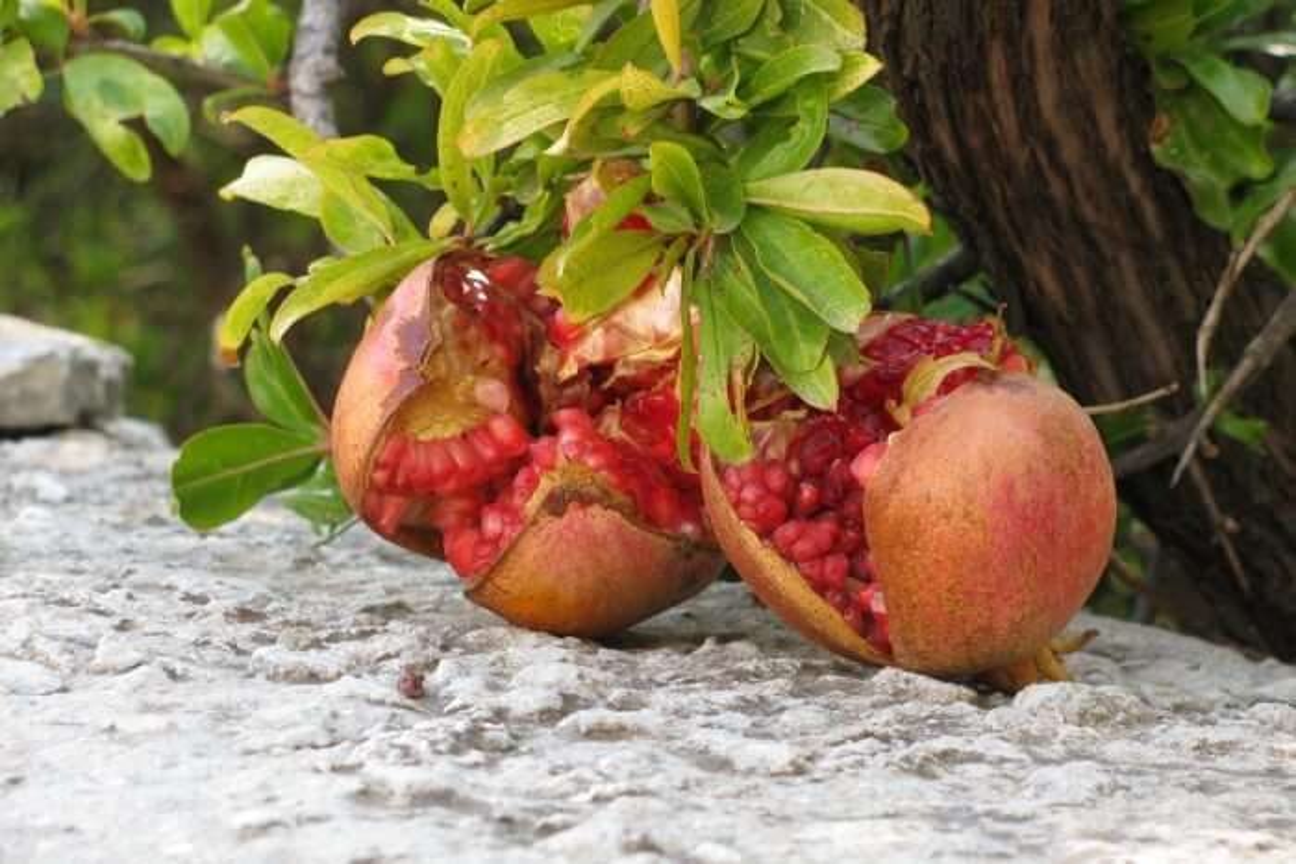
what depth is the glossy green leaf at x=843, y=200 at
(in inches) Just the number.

29.3

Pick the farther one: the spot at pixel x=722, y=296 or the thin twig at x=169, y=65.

thin twig at x=169, y=65

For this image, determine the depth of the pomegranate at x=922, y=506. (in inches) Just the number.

29.3

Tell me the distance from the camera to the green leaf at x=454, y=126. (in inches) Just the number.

31.4

